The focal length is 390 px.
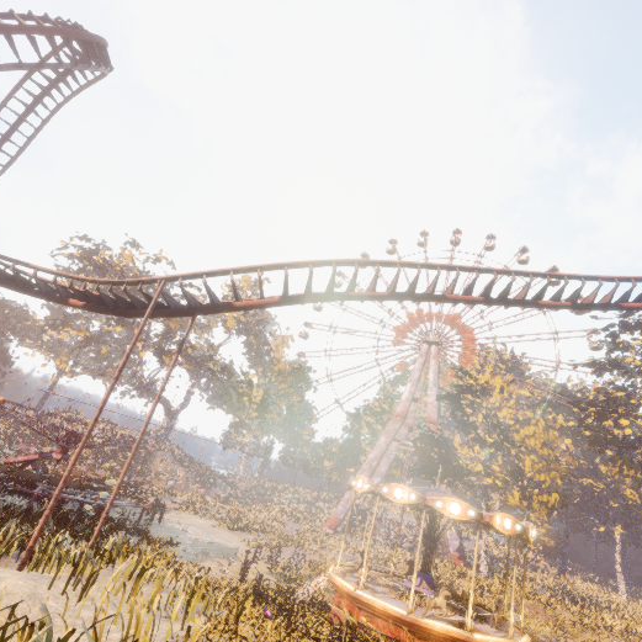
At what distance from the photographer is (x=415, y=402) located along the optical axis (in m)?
53.6

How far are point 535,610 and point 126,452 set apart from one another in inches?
1755

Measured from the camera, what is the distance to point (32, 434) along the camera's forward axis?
50666 mm

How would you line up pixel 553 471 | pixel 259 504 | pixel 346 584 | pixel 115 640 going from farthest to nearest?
pixel 259 504, pixel 553 471, pixel 346 584, pixel 115 640

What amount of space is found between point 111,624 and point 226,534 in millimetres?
20292

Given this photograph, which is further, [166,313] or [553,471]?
[553,471]

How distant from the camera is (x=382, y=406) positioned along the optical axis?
217 ft

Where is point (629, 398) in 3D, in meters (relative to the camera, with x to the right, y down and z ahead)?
(26.96, 6.81, 33.40)

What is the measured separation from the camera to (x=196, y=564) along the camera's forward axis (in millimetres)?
17026

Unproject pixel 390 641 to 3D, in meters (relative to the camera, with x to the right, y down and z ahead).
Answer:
(2.33, 10.64, 13.14)

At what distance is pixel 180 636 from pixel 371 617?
25.3ft

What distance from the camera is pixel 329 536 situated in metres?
39.4

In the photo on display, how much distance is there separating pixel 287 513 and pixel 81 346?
1288 inches

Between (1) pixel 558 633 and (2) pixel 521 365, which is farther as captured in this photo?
(2) pixel 521 365

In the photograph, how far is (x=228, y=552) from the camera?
21545 mm

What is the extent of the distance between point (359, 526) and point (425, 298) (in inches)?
1645

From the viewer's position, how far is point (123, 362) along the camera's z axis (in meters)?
13.5

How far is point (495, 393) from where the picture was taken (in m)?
36.1

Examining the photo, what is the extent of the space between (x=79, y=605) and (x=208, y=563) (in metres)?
10.2

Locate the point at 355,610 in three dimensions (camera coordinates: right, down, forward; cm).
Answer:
(128, 1037, 1421)

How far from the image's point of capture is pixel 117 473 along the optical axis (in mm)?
41842

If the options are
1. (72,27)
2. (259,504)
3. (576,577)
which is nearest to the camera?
(72,27)

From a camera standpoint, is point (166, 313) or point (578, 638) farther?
point (578, 638)
